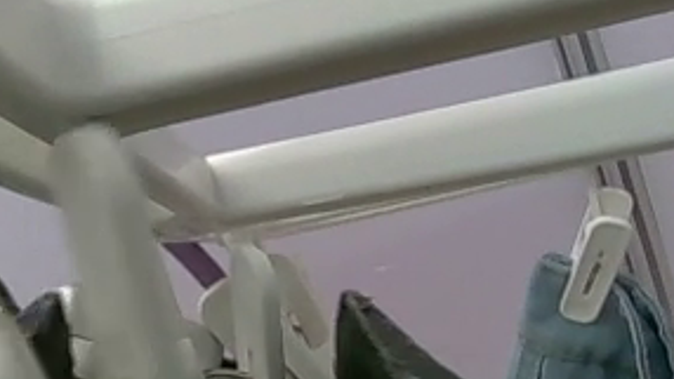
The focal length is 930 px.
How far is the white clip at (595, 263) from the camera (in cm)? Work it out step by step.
Physical size ≈ 5.0 cm
Opposite edges: (579, 320), (618, 189)
Size in the image = √((618 - 579)² + (320 - 189)²) = 137 px
Distance = focal length · physical size / size in the image = 930 · 5.0 / 137 = 33.9 cm
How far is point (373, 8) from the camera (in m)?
0.085
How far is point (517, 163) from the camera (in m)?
0.158
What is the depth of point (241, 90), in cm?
8.6
